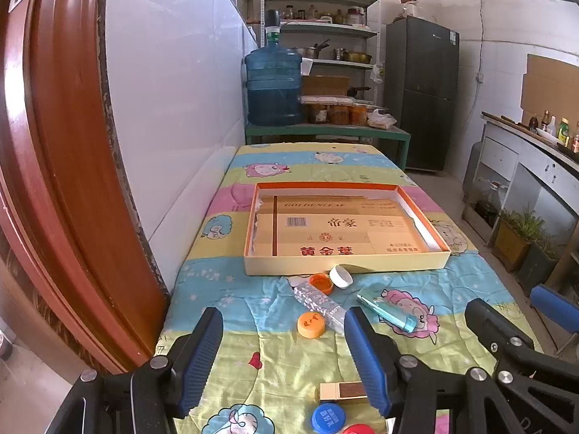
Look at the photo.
Estimate the orange cap @ x=311, y=325's real width, not how big it looks in the image. [meters]
0.030 metres
Of the orange cap @ x=311, y=325 and the fridge, which sits deeper in the scene?
the fridge
What's the straight distance from the orange cap @ x=311, y=325 over to the fridge @ x=421, y=50? [meters]
2.321 metres
